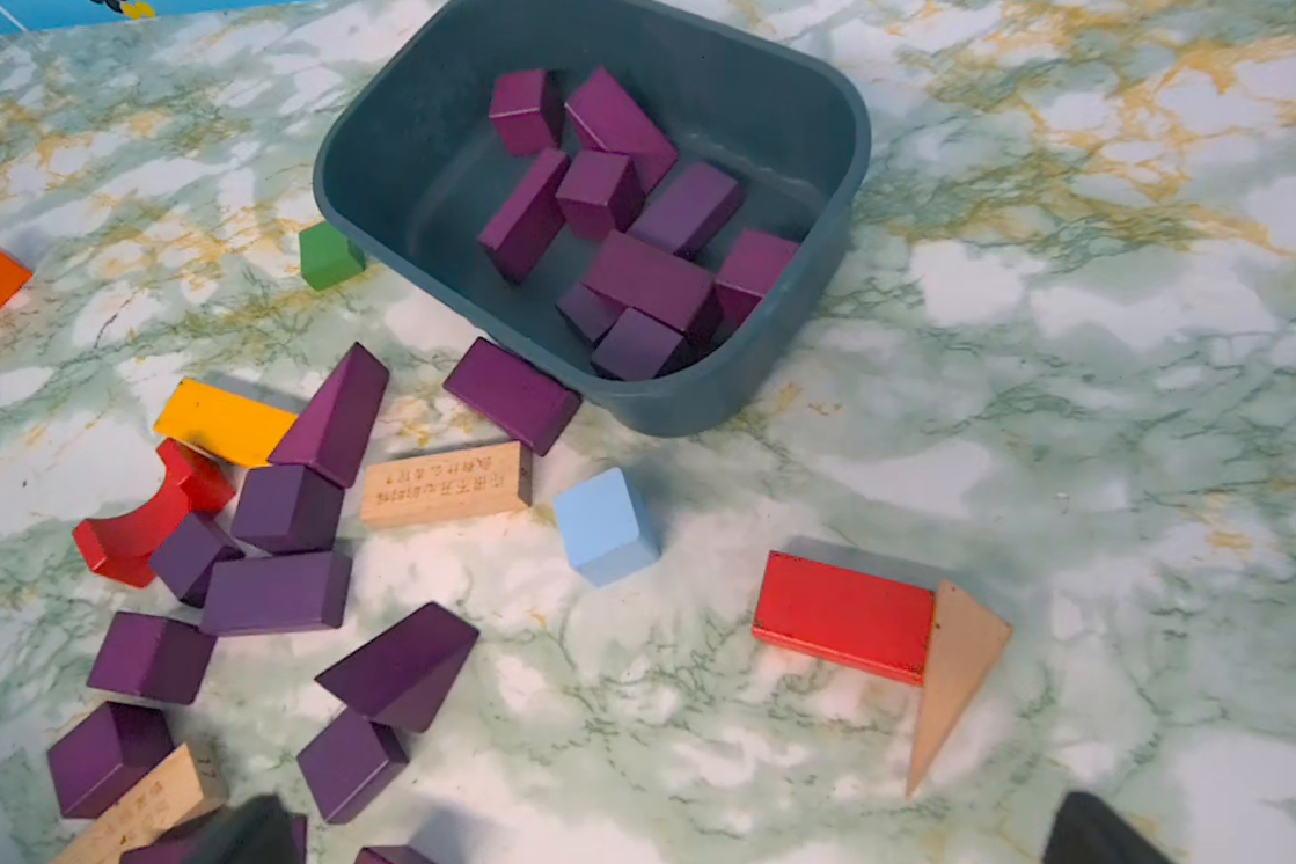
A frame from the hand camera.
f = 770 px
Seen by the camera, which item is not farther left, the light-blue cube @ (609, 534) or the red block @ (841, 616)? the red block
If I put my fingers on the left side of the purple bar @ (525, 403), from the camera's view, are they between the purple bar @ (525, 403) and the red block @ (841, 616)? no
